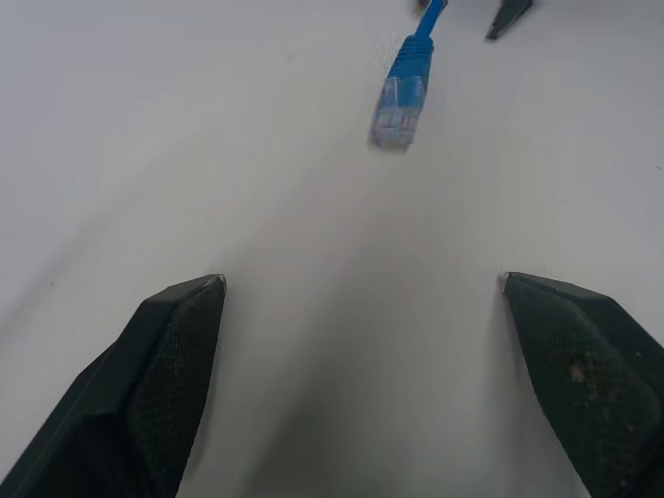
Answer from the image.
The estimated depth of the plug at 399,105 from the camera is 122 mm.
